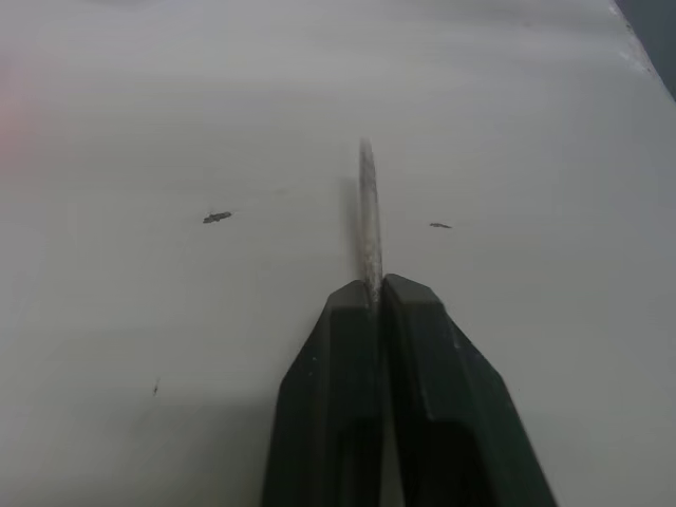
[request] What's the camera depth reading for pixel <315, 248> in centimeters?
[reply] 11.1 centimeters
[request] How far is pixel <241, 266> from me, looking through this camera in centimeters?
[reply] 10.7 centimeters
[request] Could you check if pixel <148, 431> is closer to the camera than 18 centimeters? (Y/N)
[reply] Y
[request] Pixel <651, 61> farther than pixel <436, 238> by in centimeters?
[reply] 7.8 centimeters
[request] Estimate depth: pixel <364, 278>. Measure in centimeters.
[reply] 10.5 centimeters
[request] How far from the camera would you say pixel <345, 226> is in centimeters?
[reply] 11.5 centimeters
